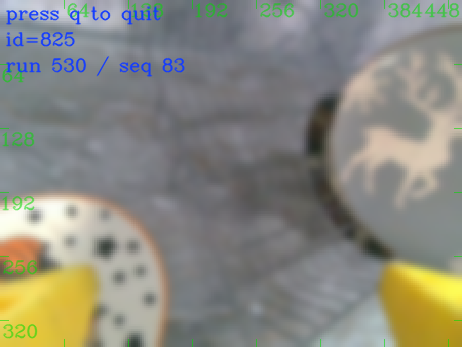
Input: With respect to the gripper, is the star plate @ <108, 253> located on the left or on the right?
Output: Looks like left.
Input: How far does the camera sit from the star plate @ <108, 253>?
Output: Approximately 30 cm.
